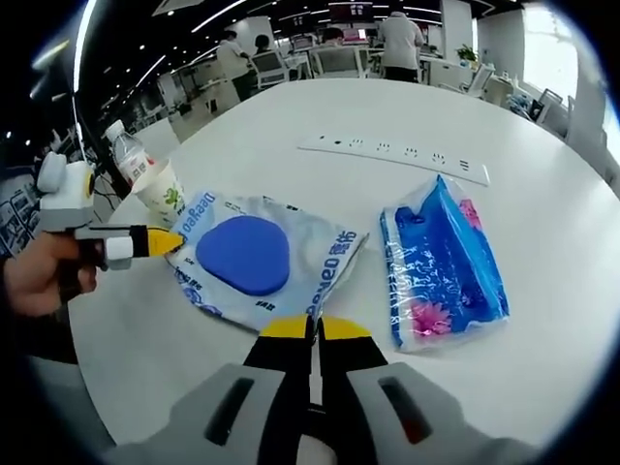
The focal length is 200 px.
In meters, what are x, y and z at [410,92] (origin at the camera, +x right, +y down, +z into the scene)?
(0.286, -0.406, 0.459)

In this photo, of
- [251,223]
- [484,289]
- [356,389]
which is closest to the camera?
[356,389]

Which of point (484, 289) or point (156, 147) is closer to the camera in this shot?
point (484, 289)

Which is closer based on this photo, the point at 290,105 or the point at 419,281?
the point at 419,281

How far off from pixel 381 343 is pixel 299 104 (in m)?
0.55

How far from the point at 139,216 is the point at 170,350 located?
28.9 centimetres

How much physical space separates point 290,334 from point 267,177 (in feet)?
0.72

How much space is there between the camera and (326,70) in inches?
62.37

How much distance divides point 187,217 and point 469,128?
20.50 inches

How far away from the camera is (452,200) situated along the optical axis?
139 mm

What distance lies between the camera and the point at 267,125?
1.318ft

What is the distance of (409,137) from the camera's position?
0.929ft

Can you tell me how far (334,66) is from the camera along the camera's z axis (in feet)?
5.00

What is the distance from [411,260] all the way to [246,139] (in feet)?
1.23

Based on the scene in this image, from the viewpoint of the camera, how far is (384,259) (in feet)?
0.54

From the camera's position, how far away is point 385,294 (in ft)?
0.48

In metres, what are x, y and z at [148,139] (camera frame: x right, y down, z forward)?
(-1.499, -0.821, 1.273)

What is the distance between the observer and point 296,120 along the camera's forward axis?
1.273ft

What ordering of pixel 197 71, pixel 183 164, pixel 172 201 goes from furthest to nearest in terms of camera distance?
1. pixel 197 71
2. pixel 183 164
3. pixel 172 201

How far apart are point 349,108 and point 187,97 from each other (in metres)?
5.69

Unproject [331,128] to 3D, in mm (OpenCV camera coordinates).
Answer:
(32, -180, 334)

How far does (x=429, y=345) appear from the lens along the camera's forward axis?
0.11m

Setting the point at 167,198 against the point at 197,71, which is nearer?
the point at 167,198
